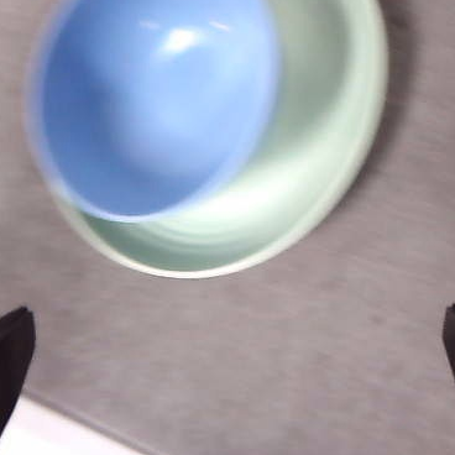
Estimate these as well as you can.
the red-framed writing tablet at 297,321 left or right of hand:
no red-framed writing tablet in view
